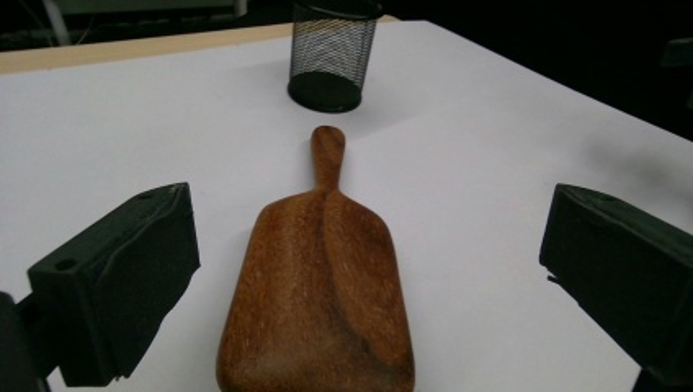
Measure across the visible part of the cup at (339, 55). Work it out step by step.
Real size ≈ 7.5 cm
Edges: (291, 53), (368, 57)
Size in the image = sqrt((368 - 291)^2 + (57 - 53)^2) = 77 px
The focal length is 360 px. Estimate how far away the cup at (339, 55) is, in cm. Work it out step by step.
Distance = focal length * real size / size in the image = 360 * 7.5 / 77 = 35.1 cm
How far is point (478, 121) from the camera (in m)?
0.41
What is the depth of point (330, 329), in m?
0.15
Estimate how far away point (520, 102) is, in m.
0.48
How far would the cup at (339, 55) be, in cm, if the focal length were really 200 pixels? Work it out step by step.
Distance = focal length * real size / size in the image = 200 * 7.5 / 77 = 19.5 cm
